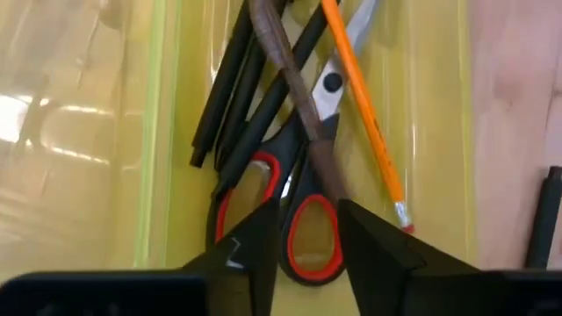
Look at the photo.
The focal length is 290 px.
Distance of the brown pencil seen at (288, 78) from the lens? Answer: Close to 14.3 cm.
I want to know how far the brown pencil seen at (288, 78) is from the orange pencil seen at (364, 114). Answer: 4.5 cm or so.
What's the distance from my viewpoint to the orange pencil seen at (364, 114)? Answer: Close to 15.1 cm.
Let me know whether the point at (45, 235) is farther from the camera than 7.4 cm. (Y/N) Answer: Y
